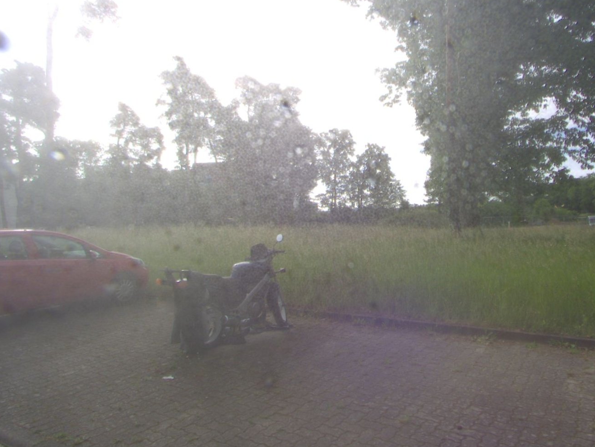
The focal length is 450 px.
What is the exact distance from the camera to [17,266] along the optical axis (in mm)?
7282

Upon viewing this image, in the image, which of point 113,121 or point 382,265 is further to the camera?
point 113,121

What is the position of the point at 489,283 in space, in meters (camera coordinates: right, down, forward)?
(2.81, 0.85, 6.36)

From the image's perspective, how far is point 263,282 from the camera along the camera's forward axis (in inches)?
239

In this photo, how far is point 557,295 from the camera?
19.1ft

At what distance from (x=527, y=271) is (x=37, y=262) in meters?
7.84

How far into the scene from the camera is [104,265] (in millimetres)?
8433

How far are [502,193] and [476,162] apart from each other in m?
8.13

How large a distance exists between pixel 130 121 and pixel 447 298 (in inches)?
3292

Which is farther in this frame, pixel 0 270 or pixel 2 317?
pixel 2 317

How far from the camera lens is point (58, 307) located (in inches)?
345

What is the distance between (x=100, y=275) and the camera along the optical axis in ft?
27.4

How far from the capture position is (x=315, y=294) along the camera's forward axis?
299 inches

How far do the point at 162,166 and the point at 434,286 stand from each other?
7448cm

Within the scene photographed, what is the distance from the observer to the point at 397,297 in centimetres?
680

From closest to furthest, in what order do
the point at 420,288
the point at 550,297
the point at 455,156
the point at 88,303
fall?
the point at 550,297 < the point at 420,288 < the point at 88,303 < the point at 455,156

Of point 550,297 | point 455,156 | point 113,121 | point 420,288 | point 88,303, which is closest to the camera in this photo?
point 550,297

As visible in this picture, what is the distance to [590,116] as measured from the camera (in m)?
23.5

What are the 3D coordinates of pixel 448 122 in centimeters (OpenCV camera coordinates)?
(673, -429, 1941)

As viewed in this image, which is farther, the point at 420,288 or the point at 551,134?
the point at 551,134

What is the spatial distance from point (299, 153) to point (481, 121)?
39642 millimetres

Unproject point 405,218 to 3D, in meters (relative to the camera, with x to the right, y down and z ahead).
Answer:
(17.83, -0.78, 72.71)

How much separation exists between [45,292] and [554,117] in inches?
1023
